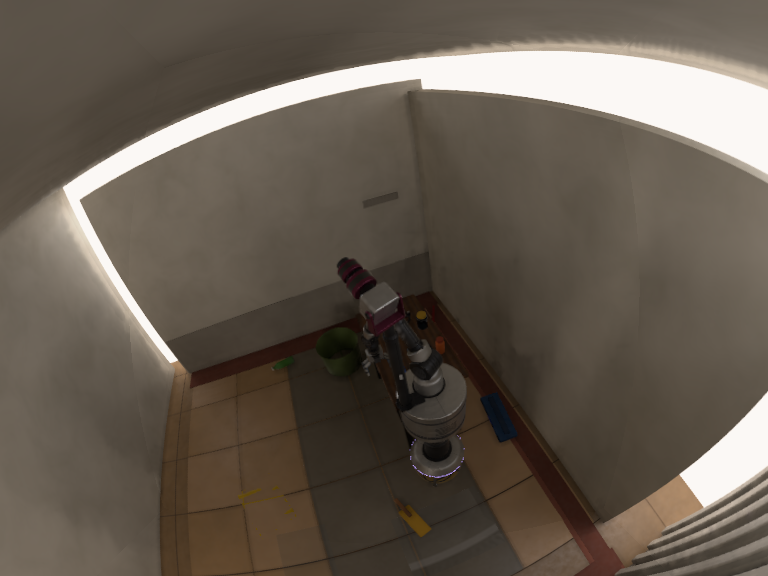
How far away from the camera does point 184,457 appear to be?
2.451 metres

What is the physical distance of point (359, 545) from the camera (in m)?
1.766

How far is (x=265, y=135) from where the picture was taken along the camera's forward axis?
7.715ft

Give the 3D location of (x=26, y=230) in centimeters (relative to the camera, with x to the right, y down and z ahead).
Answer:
(-281.1, -45.2, 140.3)

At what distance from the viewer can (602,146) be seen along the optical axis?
99.8cm

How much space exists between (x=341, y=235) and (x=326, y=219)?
0.753 ft

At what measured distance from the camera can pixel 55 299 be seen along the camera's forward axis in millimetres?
1677

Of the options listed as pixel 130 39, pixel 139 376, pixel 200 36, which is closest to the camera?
pixel 130 39

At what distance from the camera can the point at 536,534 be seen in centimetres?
158.9

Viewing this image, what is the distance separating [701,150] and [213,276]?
11.442ft

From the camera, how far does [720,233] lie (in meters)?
0.619

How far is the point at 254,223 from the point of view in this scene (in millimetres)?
2734

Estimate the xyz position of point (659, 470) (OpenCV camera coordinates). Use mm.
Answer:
(1362, 902, 1013)

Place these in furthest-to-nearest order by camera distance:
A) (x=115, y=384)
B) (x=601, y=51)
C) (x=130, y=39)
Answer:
1. (x=115, y=384)
2. (x=601, y=51)
3. (x=130, y=39)

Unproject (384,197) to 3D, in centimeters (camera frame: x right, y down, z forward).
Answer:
(0.5, -85.7, 300.3)

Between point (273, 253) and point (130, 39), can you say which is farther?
point (273, 253)

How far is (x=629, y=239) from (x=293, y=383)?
299.3 centimetres

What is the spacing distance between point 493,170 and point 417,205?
1.397 metres

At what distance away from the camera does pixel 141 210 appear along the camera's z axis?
2.266m

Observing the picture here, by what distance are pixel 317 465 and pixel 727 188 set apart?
9.643 feet

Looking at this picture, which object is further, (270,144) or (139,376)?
(139,376)

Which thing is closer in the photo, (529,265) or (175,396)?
(529,265)

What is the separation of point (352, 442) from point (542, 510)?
1587 millimetres
